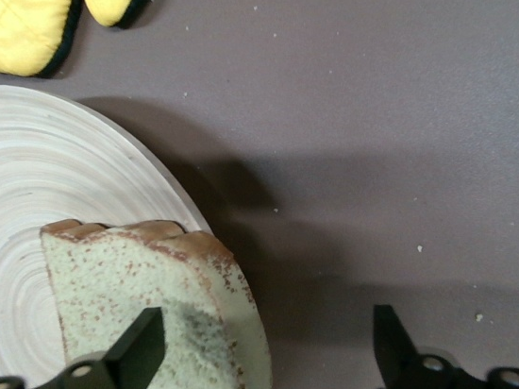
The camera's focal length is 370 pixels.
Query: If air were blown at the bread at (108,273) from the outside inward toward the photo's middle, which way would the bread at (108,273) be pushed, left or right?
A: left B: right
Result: B
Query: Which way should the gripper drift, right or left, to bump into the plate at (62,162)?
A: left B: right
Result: A
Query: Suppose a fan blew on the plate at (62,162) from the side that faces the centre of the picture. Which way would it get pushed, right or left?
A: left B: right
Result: A
